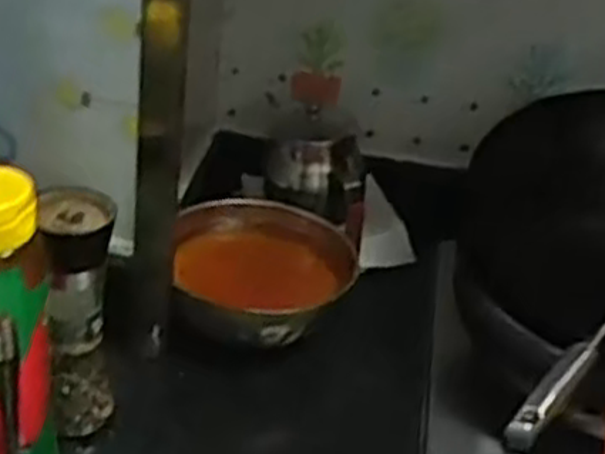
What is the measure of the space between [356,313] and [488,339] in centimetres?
18.5

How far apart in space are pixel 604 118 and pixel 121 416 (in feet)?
1.519

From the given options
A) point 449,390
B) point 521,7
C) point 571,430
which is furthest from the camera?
point 521,7

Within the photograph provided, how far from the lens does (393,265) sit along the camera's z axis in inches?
37.59

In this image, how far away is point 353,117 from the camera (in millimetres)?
1059

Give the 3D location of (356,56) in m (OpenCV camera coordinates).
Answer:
(0.054, -0.172, 1.016)

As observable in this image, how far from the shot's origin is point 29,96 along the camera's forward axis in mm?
793

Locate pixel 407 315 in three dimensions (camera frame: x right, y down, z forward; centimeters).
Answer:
(9.4, 8.0, 89.3)

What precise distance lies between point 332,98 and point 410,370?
362 mm

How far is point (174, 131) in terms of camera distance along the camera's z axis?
0.753 m

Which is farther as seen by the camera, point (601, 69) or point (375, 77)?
point (375, 77)

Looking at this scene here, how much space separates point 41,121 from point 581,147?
1.480ft

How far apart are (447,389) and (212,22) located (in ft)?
1.700

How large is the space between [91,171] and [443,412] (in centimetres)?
35.1

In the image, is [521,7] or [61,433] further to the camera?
[521,7]

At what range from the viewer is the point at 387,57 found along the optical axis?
3.273ft

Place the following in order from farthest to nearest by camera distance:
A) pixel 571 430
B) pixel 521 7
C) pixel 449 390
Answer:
pixel 521 7
pixel 449 390
pixel 571 430

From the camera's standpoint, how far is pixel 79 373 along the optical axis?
2.298ft

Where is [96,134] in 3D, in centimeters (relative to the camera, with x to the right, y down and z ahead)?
(-17.0, -7.6, 80.8)

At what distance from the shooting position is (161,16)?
743 mm

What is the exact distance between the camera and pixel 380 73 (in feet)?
3.357

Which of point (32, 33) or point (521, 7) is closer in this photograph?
point (32, 33)
